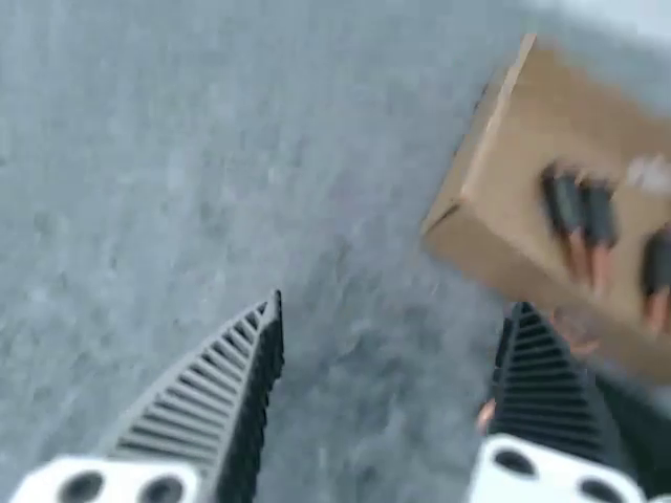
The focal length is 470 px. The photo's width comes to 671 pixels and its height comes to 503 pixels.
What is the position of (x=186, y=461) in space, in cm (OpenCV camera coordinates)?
(-2.5, 3.5, 7.9)

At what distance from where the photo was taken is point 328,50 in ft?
0.941

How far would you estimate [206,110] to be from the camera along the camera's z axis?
9.48 inches

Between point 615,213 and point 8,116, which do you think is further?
point 615,213

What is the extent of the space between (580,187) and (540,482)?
23.8cm

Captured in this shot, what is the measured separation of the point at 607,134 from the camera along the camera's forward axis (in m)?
0.306

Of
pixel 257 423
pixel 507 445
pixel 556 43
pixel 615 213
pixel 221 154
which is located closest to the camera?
pixel 507 445

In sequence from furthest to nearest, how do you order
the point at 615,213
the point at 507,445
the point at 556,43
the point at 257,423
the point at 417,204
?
the point at 556,43, the point at 615,213, the point at 417,204, the point at 257,423, the point at 507,445

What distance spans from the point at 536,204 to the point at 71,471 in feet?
0.859

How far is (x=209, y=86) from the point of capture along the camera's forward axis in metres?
0.248

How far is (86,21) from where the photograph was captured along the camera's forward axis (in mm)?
245

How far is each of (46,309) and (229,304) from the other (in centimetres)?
6.7

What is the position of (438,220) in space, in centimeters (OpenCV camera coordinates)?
(4.9, -1.5, 22.3)

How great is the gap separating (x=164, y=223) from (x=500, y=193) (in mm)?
181

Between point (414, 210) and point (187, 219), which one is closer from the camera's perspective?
point (187, 219)

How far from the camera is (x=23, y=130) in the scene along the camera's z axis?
20.8cm

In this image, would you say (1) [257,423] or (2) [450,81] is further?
(2) [450,81]

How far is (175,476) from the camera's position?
71 millimetres

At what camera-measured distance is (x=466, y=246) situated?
0.716 ft

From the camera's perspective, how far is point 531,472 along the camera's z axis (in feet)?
0.235

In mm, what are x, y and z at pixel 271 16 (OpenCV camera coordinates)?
(-39, -143, 287)

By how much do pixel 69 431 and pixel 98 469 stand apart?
0.360 feet

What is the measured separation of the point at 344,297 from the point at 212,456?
0.454 feet
